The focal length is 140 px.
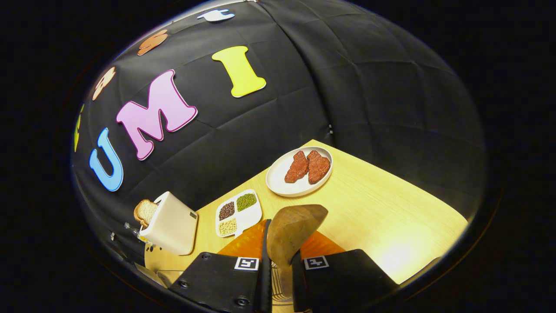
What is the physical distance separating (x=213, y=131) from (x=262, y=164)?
0.27 metres

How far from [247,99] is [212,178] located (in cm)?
41.4

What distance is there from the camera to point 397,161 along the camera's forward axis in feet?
1.74

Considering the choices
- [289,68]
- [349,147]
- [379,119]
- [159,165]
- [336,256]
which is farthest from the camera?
[349,147]

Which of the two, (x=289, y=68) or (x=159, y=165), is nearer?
(x=159, y=165)

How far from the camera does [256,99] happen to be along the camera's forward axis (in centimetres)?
54.7

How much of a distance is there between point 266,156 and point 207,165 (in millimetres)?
271

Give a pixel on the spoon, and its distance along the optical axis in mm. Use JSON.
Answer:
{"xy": [293, 232], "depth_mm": 74}

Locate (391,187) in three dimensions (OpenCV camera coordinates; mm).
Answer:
(247, 67, 226)

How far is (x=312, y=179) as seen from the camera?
0.34 metres

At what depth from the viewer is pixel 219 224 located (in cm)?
34.0

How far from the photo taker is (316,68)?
55.9cm

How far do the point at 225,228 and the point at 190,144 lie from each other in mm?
388

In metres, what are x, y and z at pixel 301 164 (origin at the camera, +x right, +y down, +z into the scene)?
(0.070, 0.014, 0.426)

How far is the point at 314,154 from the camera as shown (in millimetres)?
426

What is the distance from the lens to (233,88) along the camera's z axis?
491mm

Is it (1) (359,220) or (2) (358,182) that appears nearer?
(1) (359,220)

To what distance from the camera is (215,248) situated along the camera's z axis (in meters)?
0.27
